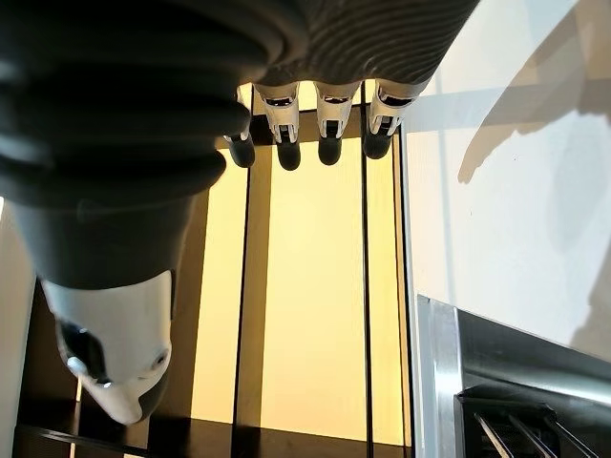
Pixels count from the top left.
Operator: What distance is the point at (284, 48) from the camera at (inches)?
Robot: Approximately 2.5 in.
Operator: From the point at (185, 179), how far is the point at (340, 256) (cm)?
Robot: Approximately 68.8 cm.
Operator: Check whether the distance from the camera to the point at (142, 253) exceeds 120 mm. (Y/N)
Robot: N.
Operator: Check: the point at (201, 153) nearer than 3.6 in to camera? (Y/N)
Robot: Y.
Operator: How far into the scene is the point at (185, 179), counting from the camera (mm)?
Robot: Approximately 61 mm.
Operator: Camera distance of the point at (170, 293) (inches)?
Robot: Approximately 2.9 in.
